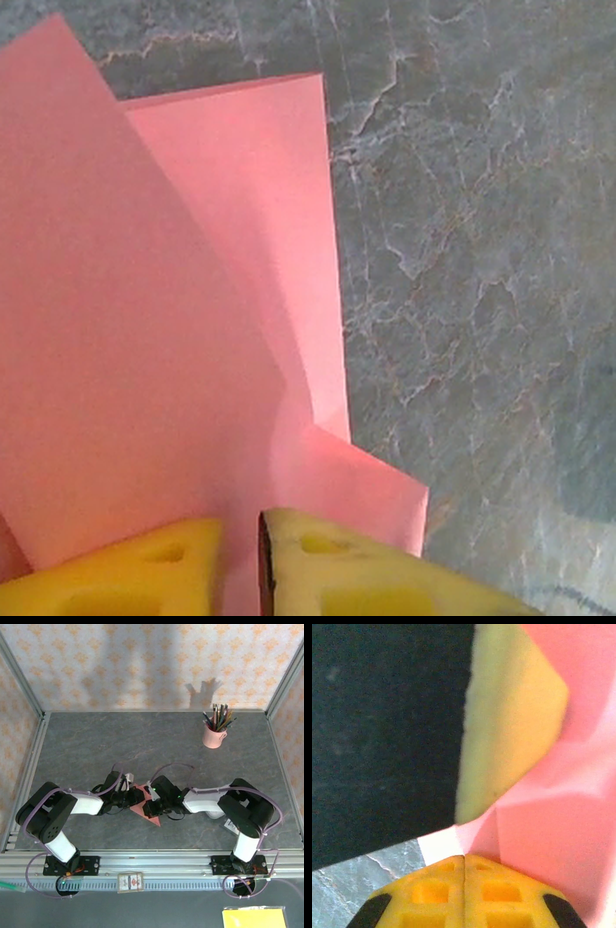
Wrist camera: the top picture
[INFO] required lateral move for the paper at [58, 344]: Left.
